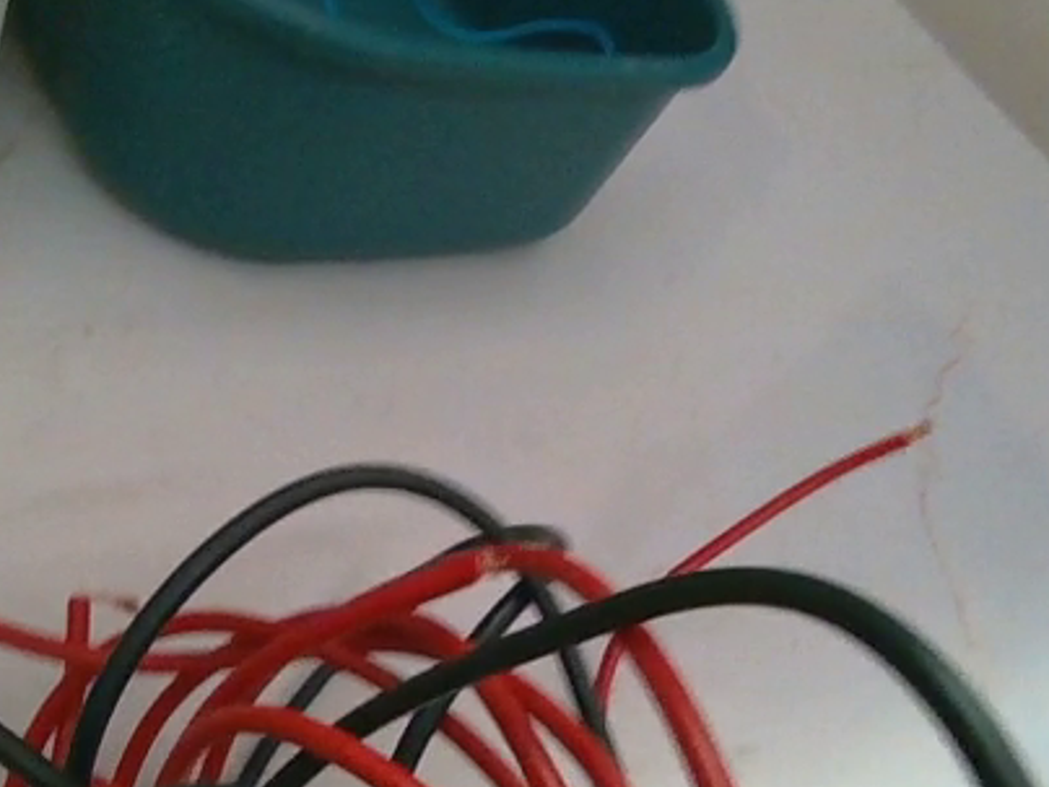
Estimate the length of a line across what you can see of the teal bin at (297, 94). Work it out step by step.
Actual span ≈ 13.4 cm
Edge pixels: (50, 93), (673, 93)
Span in pixels = 673 − 50 = 623 px
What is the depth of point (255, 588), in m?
0.183
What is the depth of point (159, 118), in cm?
19.5
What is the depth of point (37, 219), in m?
0.209
